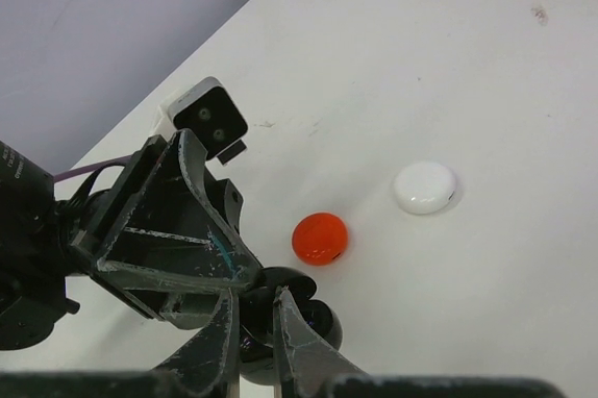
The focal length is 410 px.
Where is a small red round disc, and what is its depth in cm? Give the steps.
Position in the image: (321, 234)
Opposite edges: (300, 258), (340, 218)
Apparent size = sqrt((340 - 300)^2 + (258 - 218)^2) = 57 px
True size ≈ 4.8 cm
Depth = focal length * true size / apparent size = 410 * 4.8 / 57 = 34.5 cm
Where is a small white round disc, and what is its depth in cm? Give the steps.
Position in the image: (425, 187)
Opposite edges: (397, 201), (452, 173)
Apparent size = sqrt((452 - 397)^2 + (201 - 173)^2) = 62 px
True size ≈ 4.7 cm
Depth = focal length * true size / apparent size = 410 * 4.7 / 62 = 31.1 cm
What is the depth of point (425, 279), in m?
0.306
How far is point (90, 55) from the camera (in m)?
0.614
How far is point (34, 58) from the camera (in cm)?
57.4
